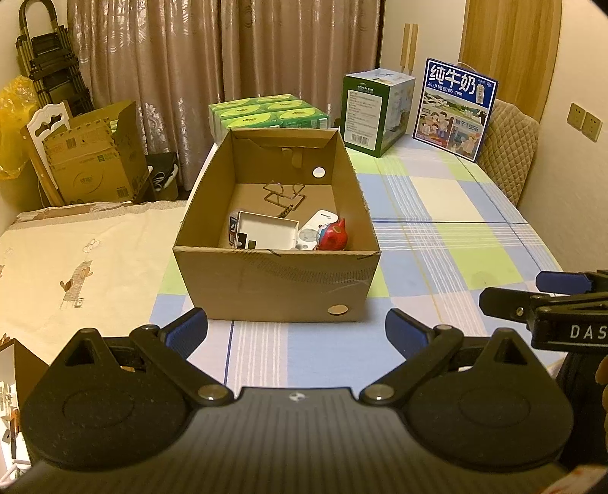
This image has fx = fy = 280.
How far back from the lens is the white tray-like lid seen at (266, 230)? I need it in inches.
15.4 in

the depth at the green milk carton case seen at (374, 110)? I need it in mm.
636 mm

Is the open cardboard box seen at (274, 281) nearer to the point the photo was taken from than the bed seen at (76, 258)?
yes

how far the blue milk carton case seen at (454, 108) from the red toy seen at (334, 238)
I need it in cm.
64.8 cm

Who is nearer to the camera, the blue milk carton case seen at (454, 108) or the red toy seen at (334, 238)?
the red toy

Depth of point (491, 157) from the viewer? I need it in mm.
837 mm

